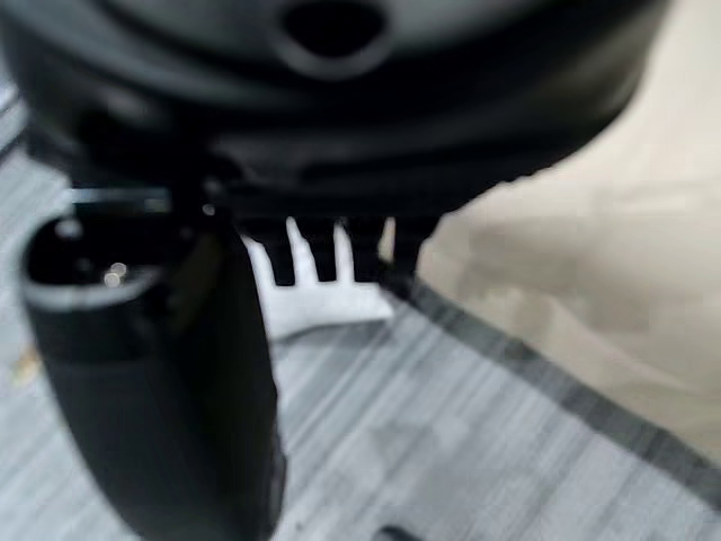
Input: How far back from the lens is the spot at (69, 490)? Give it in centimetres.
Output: 67.5 cm
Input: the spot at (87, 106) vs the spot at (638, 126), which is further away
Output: the spot at (638, 126)
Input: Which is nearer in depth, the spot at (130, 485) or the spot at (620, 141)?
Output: the spot at (130, 485)
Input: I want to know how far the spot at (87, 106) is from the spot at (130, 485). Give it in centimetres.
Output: 7.9 cm
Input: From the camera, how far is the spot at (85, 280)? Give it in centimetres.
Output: 6.3 cm
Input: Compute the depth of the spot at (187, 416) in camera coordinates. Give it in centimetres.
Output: 7.1 cm
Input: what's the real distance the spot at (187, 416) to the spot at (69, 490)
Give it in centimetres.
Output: 90.4 cm
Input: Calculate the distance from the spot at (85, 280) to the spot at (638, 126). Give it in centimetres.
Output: 25.7 cm
